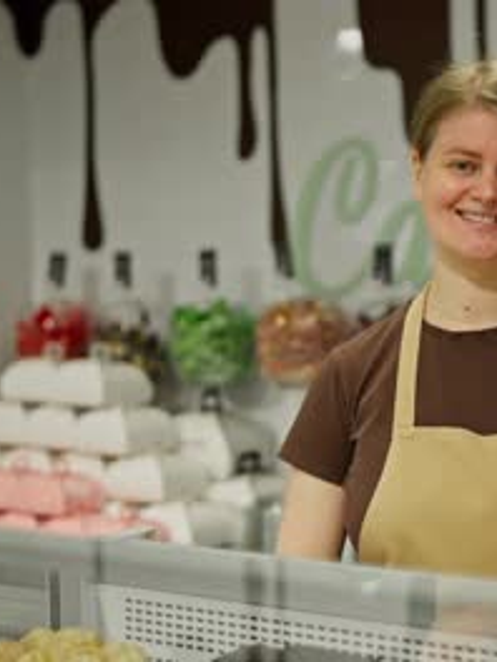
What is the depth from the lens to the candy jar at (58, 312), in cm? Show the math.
Edges: (55, 251), (55, 358)
Real size across the line of sight ≈ 36.2 cm
Size in the image = 358 − 251 = 107 px
Focal length ≈ 1350 px
Distance = focal length × real size ÷ size in the image = 1350 × 36.2 ÷ 107 = 456.7 cm
